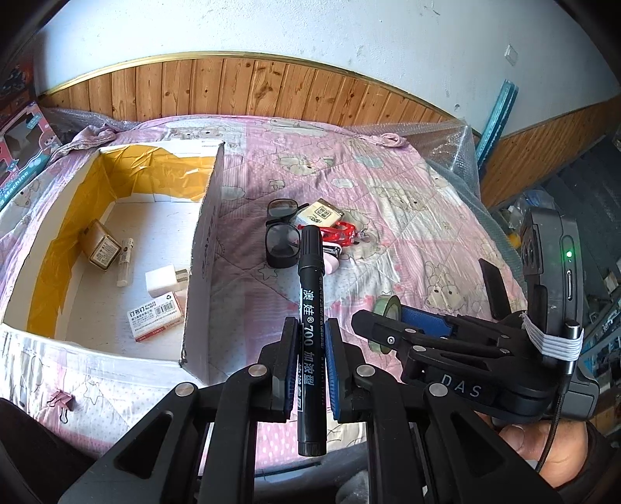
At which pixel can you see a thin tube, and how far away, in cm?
[125, 262], 26.3 cm

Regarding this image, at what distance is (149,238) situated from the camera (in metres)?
0.305

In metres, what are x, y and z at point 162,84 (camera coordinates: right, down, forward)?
(-0.432, -0.519, 0.445)

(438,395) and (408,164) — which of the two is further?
(408,164)

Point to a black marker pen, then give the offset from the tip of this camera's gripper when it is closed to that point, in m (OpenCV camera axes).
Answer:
(311, 295), offset (0.001, -0.017, -0.002)

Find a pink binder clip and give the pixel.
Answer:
(62, 399)

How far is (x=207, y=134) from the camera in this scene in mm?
536

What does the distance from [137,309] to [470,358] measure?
1.040 ft

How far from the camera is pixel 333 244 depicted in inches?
14.19

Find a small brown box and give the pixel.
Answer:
[100, 248]

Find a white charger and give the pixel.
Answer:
(165, 280)

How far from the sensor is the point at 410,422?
64mm

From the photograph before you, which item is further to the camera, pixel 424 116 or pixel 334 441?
pixel 424 116

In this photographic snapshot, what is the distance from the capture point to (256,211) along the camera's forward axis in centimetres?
39.6

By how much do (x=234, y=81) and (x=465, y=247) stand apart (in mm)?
786

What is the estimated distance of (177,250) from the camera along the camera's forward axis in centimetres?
30.8

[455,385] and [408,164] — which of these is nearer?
[455,385]

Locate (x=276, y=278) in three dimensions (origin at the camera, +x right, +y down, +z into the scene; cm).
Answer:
(-4.7, 2.2, 32.5)

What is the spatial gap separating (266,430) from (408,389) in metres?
0.203

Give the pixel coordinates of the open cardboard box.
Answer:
(206,248)

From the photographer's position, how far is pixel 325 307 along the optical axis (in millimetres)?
309

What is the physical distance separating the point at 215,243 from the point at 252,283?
0.257ft

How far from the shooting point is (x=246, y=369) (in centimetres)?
8.0
